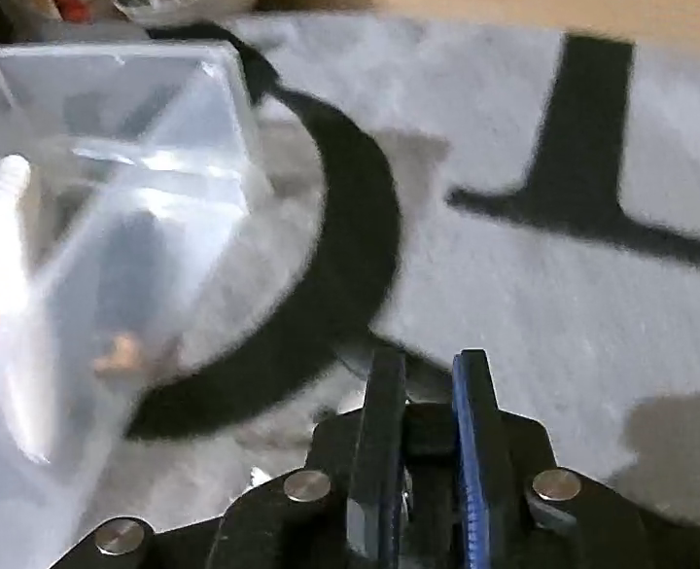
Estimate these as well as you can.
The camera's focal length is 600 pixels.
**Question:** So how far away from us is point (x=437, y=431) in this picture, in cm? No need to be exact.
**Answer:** The depth is 11cm.

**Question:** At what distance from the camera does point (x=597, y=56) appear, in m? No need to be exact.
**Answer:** The camera is 0.29m from point (x=597, y=56).

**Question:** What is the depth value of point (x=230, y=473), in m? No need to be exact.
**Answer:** Roughly 0.19m.

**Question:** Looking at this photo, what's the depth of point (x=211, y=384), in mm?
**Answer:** About 214mm.

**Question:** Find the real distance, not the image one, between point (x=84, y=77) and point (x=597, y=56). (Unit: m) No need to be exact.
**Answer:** Looks like 0.26m.

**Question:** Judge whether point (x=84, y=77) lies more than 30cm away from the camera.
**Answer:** No

